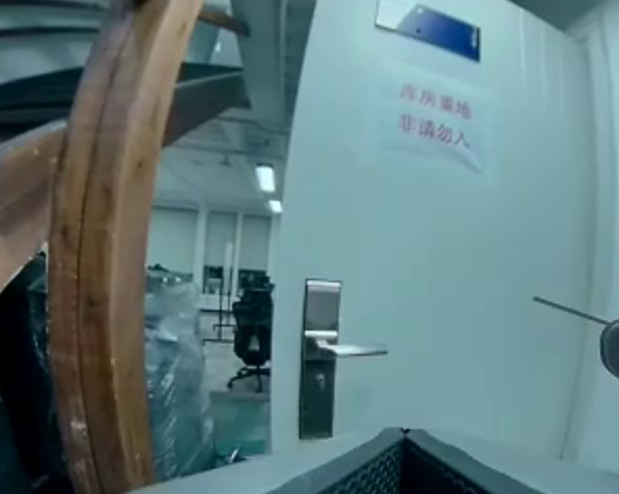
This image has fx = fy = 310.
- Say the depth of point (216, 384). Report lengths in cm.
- Point (216, 384) sits about 330.0 centimetres away.
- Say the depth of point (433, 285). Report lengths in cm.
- Point (433, 285) sits about 63.0 centimetres away.
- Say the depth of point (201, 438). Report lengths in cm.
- Point (201, 438) sits about 135.9 centimetres away.
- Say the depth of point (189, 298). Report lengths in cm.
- Point (189, 298) sits about 132.9 centimetres away.
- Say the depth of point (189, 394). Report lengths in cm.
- Point (189, 394) sits about 127.7 centimetres away.
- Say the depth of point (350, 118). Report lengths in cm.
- Point (350, 118) sits about 62.7 centimetres away.
